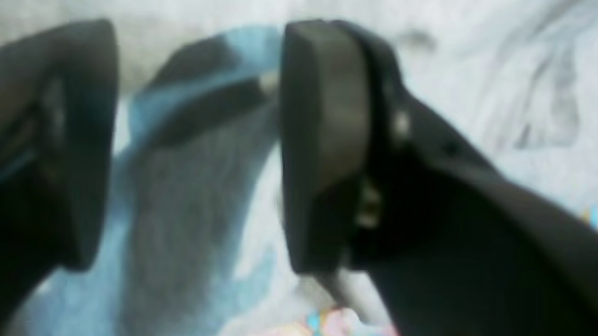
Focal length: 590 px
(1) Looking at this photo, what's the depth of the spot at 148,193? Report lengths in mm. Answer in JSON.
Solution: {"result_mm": 140}
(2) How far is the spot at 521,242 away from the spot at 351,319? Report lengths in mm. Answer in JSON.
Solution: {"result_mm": 157}
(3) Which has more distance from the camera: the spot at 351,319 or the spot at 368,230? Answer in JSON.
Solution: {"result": "spot at 351,319"}
